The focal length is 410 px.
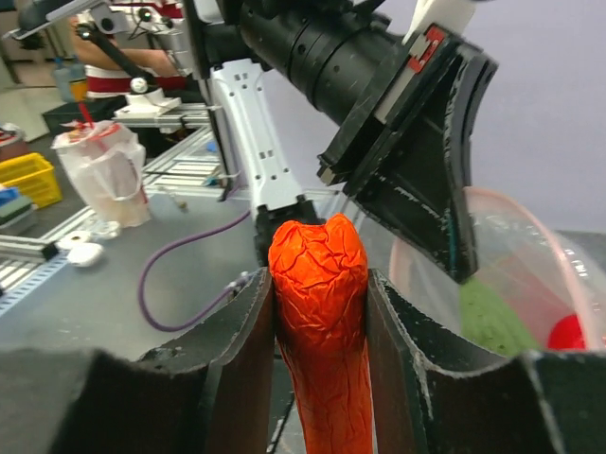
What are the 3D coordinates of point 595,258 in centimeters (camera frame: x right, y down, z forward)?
(41.6, 4.5, 55.5)

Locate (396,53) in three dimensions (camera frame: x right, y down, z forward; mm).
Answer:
(44, -82, 190)

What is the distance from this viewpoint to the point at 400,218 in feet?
0.765

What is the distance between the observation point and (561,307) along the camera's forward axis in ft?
0.637

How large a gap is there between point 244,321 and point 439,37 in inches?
6.10

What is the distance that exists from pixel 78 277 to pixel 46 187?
155.4 cm

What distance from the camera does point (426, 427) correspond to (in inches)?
2.34

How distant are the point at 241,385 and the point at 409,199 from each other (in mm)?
167

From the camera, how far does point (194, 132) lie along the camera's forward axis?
1.243 meters

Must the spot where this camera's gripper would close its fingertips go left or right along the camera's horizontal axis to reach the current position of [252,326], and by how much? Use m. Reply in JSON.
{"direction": "left", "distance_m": 0.018}

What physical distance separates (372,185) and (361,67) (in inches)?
2.51

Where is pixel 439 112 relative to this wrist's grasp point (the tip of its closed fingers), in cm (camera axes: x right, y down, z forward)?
(6.1, -7.5, 5.1)

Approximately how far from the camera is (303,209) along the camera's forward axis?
0.472 metres

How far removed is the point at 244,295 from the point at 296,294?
0.057 feet

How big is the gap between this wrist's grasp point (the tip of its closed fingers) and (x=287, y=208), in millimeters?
325

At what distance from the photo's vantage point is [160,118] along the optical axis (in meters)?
1.309

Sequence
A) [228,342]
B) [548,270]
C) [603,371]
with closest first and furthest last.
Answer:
[603,371]
[228,342]
[548,270]

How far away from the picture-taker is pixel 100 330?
1.839 ft

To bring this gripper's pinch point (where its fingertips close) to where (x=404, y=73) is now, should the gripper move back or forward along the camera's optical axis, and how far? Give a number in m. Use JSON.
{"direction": "forward", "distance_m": 0.042}

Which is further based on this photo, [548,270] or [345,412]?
[548,270]

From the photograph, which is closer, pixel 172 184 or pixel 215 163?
pixel 172 184

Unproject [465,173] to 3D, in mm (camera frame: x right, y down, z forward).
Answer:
(88, -29, 217)

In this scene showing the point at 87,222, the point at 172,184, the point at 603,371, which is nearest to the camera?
the point at 603,371

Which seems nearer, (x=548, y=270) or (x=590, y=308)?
(x=590, y=308)

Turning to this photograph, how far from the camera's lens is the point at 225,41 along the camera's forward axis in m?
0.496

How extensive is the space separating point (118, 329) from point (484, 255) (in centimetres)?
49.8

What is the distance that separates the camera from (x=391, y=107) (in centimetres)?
20.0
